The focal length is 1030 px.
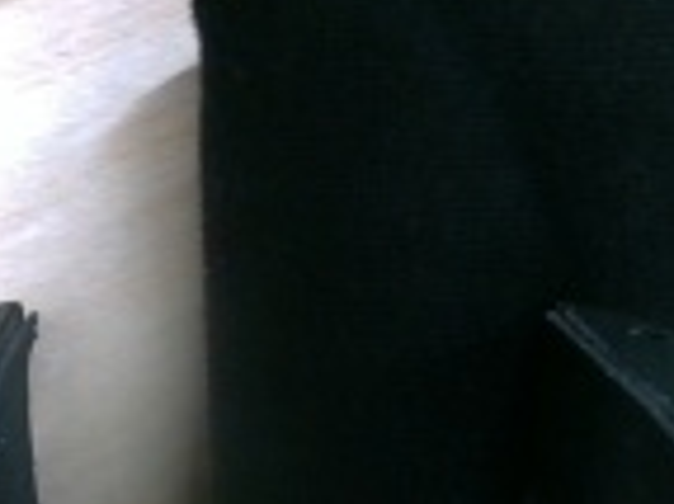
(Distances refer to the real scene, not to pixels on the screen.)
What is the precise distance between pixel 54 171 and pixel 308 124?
1.53 inches

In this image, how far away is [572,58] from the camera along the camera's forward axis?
0.09 metres

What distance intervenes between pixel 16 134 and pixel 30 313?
0.02 m

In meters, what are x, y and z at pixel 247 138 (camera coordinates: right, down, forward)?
(-0.008, -0.010, 0.093)

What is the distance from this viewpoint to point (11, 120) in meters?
0.11

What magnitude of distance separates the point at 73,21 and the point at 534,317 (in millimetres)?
64

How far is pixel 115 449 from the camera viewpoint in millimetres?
112

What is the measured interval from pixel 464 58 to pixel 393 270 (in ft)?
0.06

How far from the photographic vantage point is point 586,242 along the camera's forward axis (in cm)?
9.7

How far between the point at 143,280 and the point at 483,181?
4.4 centimetres

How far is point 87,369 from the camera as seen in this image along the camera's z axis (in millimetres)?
112

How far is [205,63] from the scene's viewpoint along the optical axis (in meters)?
0.10

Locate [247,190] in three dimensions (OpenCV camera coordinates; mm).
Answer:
(-8, -5, 93)

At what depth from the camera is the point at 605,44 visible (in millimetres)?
92

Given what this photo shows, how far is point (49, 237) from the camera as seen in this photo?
0.11 m

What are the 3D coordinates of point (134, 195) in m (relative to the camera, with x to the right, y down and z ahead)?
(-0.024, -0.007, 0.119)

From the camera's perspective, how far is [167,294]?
119 mm
